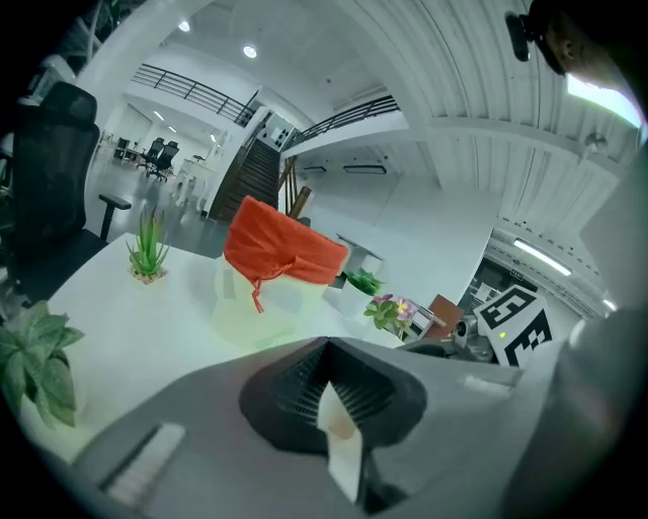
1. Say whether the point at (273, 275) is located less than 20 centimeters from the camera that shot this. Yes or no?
yes
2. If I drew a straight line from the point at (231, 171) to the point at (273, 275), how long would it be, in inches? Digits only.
108.5
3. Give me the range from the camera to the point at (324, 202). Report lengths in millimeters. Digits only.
4030
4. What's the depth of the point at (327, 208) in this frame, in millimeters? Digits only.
3901
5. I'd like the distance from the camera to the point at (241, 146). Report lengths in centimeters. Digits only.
188.2
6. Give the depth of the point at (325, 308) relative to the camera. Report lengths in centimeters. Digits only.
43.9
